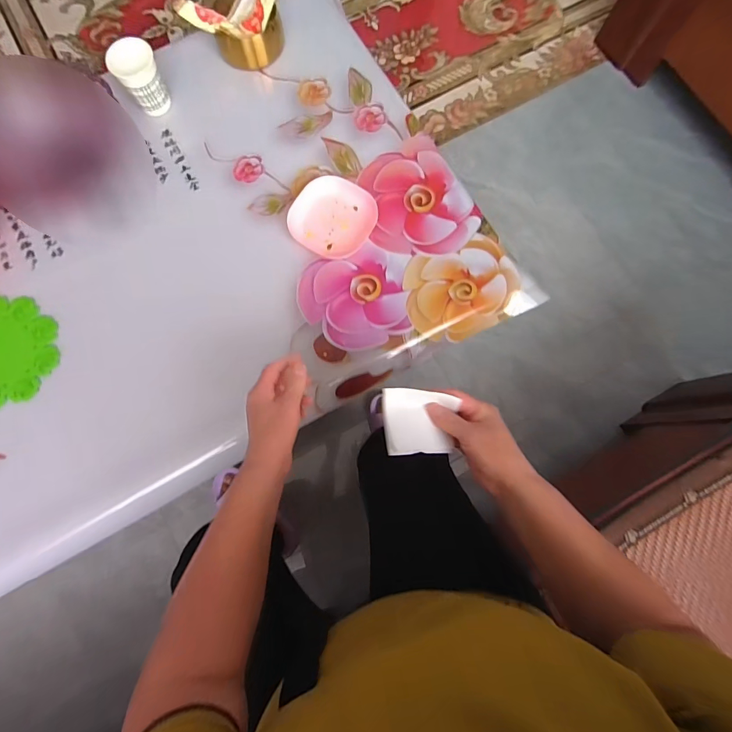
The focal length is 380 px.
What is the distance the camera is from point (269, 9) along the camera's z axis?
2.105 feet

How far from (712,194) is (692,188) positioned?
6.0cm

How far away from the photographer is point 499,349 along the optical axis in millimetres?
1027

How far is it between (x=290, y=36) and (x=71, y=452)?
81.1 cm

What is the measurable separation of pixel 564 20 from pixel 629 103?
1.288 ft

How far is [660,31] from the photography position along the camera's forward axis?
3.732ft

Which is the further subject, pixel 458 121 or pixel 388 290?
pixel 458 121

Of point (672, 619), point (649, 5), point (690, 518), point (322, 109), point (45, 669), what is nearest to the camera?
point (672, 619)

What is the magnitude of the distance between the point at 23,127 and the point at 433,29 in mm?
1233

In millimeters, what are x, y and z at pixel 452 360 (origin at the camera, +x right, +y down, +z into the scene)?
(221, -11, 1011)

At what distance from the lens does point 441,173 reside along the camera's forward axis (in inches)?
25.63

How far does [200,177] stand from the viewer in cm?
63.2

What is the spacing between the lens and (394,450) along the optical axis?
40.7 cm

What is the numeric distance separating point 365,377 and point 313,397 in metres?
0.082

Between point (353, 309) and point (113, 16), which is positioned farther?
point (113, 16)

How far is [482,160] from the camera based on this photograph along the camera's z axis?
1147 millimetres

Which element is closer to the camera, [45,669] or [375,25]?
[45,669]

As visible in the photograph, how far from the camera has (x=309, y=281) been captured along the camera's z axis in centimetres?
60.0

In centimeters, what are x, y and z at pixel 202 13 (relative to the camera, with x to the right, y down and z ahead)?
(-26.0, -55.4, 61.3)

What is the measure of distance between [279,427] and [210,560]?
0.430 ft

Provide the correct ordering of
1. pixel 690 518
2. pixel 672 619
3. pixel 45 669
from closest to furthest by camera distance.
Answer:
pixel 672 619 → pixel 690 518 → pixel 45 669

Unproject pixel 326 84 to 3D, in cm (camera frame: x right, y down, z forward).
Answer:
(-7.1, -48.7, 68.1)

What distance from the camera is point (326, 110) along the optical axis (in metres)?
0.671
